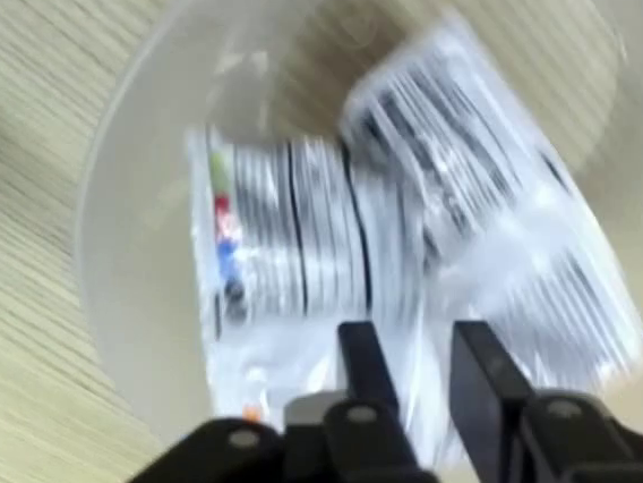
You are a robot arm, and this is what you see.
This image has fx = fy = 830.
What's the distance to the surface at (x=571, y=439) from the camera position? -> Around 12.2 cm
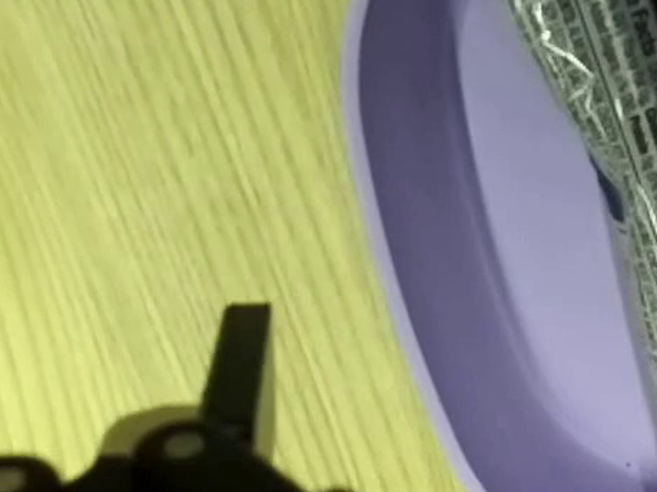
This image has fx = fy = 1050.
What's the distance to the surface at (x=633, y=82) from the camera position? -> Around 19.8 cm
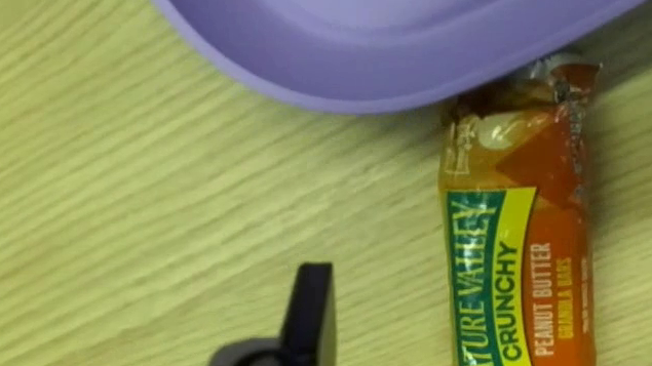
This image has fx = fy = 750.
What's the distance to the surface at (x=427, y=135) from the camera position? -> Around 22.7 cm
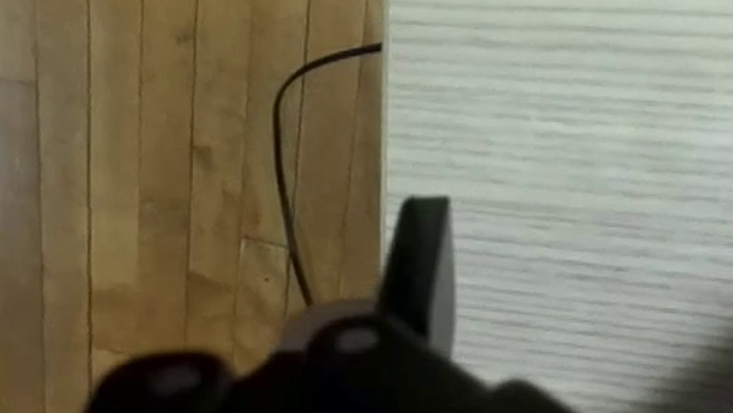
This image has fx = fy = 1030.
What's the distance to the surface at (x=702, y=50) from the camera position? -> Around 22.3 cm
